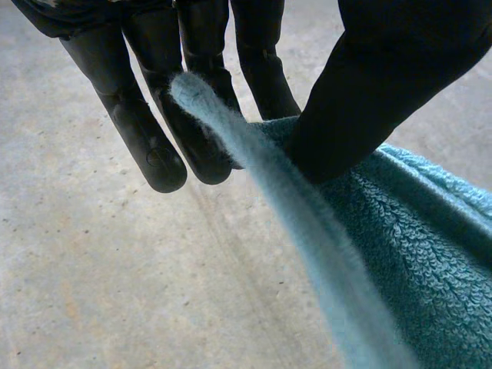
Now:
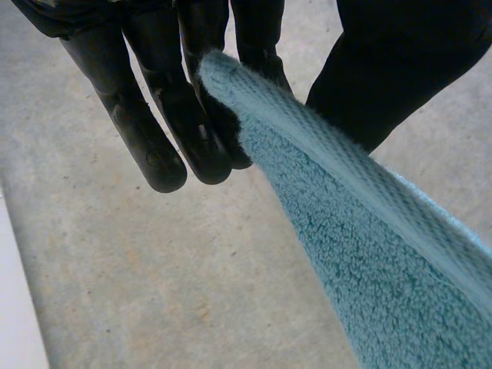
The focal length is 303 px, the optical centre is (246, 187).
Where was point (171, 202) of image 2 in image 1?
[122, 247]
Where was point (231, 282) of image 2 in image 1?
[183, 335]
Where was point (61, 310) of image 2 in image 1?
out of view
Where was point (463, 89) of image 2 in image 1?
[411, 138]
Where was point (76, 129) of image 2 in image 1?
[23, 167]
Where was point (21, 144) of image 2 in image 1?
out of view
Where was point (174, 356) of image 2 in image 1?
out of view
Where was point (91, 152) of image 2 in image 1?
[37, 192]
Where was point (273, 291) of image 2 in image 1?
[227, 345]
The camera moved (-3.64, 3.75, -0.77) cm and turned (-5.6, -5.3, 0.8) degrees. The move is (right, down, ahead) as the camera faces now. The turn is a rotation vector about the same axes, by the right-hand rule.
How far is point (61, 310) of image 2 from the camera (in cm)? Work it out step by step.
Match in image 1: out of view, so can't triangulate
Estimated depth ≈ 64.8 cm
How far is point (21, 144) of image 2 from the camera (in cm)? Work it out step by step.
Match in image 1: out of view, so can't triangulate
Estimated depth ≈ 78.1 cm
